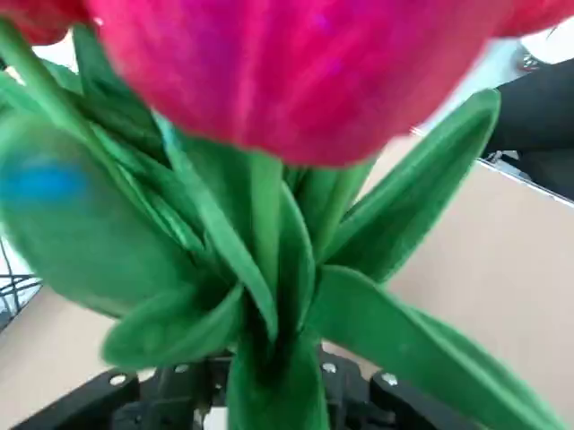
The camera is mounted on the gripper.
From the viewpoint of this photo, point x=39, y=361 is 47 cm away.
The estimated depth of point x=503, y=338 from the camera is 45 cm.
The distance from the camera to point x=519, y=296 is 47 cm.
The camera sees point x=508, y=307 at a depth of 46 cm.
